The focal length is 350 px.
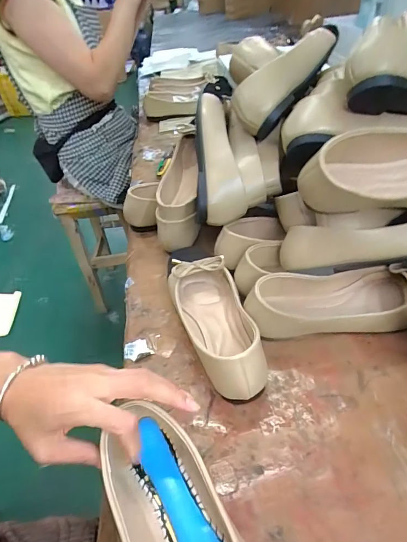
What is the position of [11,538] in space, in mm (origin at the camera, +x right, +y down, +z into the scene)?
(-190, 266, 346)

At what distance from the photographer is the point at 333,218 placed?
15.47 inches

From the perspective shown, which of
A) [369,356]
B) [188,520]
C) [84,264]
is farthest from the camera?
[84,264]

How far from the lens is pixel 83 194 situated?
109.8cm

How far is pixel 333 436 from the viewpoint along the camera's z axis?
32.5 cm

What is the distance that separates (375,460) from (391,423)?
0.04m

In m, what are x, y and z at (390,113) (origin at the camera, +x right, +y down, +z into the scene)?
(0.217, -0.182, 0.407)

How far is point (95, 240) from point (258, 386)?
1251mm

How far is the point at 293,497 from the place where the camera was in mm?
291

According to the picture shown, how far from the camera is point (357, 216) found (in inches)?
14.99

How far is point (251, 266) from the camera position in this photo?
424 millimetres

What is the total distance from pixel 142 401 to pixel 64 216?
98.4 centimetres

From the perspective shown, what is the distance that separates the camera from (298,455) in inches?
12.42

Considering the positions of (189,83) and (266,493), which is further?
(189,83)

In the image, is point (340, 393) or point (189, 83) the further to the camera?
point (189, 83)

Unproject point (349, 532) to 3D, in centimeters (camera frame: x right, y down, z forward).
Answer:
(11.3, 20.4, 26.8)

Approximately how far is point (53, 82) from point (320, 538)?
3.471ft

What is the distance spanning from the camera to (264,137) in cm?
49.4

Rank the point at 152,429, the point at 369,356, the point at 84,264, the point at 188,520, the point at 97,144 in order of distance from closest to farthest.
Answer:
the point at 188,520, the point at 152,429, the point at 369,356, the point at 97,144, the point at 84,264

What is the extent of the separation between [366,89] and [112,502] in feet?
1.46

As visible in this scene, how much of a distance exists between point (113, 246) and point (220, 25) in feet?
5.73

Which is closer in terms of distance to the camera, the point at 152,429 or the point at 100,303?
the point at 152,429

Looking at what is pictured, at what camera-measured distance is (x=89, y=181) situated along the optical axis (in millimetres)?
1029
